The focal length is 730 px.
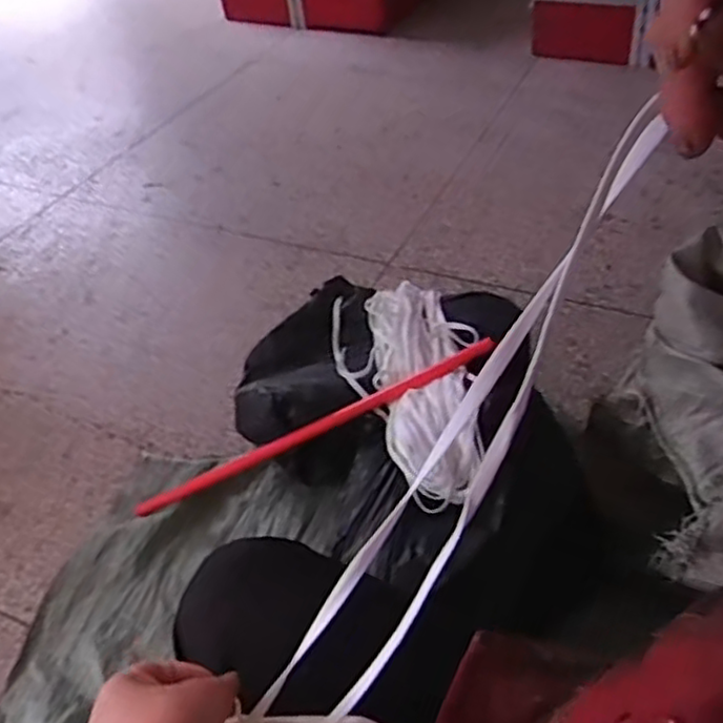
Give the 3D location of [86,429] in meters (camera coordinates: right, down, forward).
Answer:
(-0.500, 0.123, 1.362)

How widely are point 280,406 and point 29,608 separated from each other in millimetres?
459

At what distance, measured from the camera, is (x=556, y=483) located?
3.492 ft

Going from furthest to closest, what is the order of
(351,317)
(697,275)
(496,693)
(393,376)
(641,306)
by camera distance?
(641,306), (351,317), (393,376), (697,275), (496,693)

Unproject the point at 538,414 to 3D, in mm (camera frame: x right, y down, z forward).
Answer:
(267, 80, 1085)

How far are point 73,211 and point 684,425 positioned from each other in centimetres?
165.4

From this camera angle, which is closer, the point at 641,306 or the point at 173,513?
the point at 173,513

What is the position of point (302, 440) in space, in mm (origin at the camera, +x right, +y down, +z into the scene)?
(-89, 120, 1112)

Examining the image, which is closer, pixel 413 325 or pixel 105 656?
pixel 105 656

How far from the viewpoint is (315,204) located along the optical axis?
6.321 ft

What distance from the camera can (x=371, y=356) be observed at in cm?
117.8

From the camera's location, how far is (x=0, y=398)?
4.769 ft

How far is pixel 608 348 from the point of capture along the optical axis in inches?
54.07

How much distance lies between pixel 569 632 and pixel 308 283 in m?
0.914

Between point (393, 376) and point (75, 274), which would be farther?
point (75, 274)

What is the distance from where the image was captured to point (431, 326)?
116.8cm

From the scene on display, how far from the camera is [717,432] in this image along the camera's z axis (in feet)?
2.978

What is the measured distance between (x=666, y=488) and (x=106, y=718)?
822 millimetres

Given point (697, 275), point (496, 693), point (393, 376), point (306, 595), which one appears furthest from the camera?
point (393, 376)

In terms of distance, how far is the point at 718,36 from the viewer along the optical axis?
20.5 cm

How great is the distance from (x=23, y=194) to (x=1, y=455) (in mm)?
1041

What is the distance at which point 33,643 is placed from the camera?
105.2 centimetres

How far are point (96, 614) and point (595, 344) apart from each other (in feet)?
3.183
